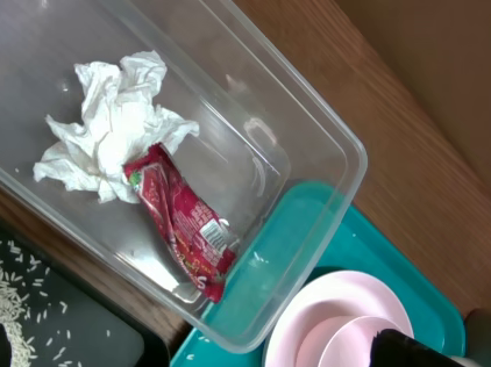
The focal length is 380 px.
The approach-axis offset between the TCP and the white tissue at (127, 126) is 0.205 meters.
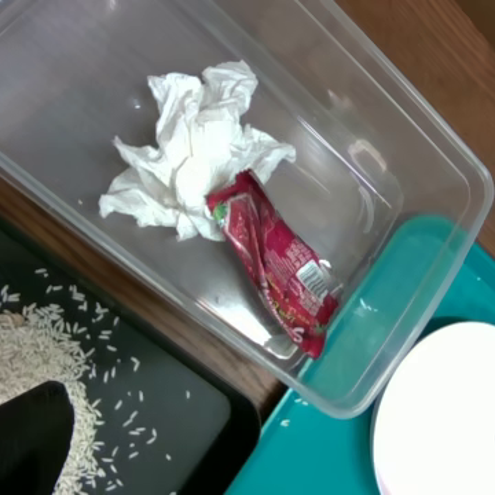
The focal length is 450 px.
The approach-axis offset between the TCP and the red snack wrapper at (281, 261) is 0.204 meters.
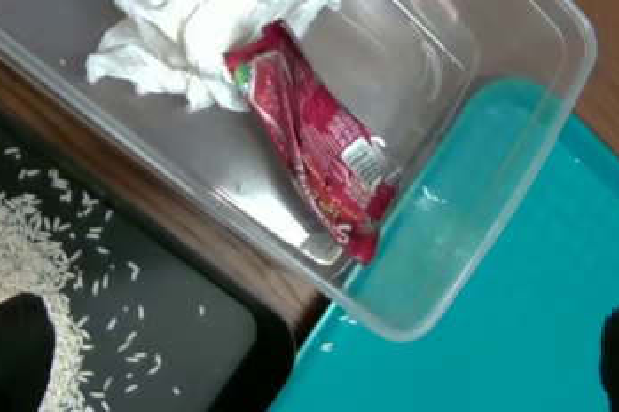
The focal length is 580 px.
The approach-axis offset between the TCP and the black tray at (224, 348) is 0.159 meters.
